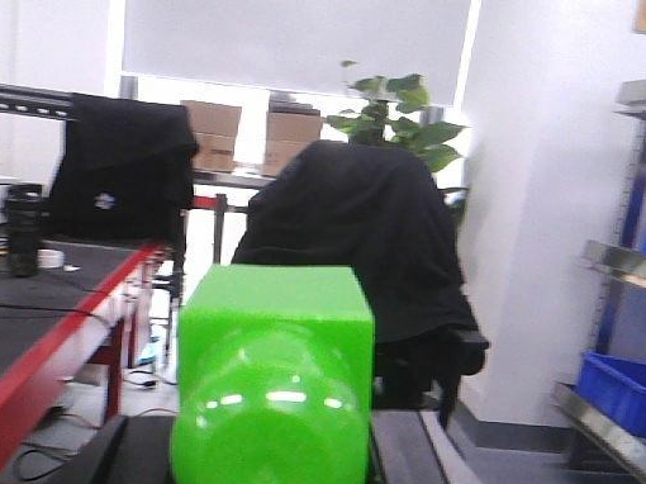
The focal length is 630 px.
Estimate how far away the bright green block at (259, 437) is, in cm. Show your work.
Physical span ≈ 2.7 cm
Edges: (174, 435), (367, 440)
Span in the image = √((367 - 174)² + (440 - 435)²) = 193 px
Distance from the camera = focal length · physical span / span in the image = 630 · 2.7 / 193 = 8.8 cm
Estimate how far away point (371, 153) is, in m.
1.734
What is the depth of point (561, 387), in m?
2.191
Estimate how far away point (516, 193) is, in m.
2.255
